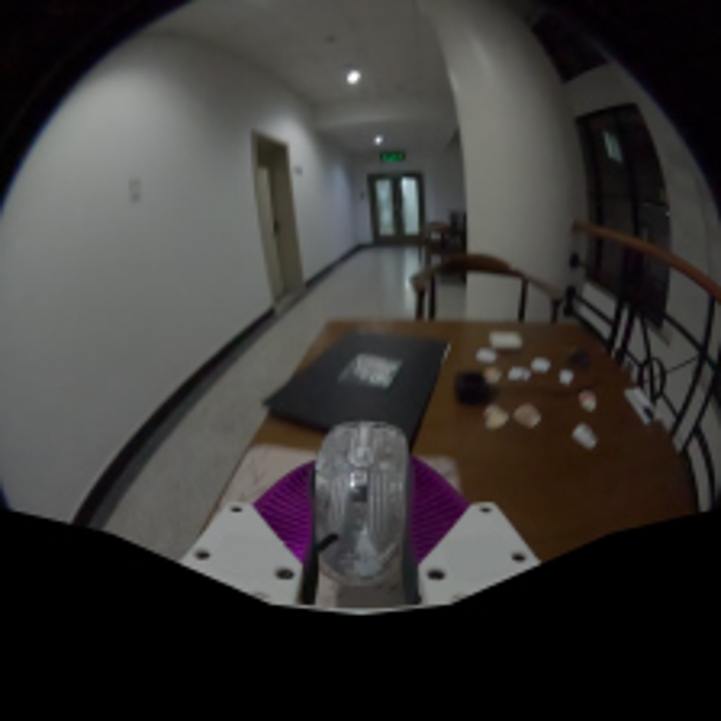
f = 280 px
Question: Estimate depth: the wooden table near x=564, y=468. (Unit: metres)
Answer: about 0.265 metres

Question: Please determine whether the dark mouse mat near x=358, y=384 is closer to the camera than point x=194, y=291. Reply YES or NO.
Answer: YES

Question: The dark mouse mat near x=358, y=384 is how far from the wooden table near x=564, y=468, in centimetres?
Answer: about 33.6 centimetres

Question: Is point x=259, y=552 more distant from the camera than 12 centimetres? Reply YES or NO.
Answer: NO

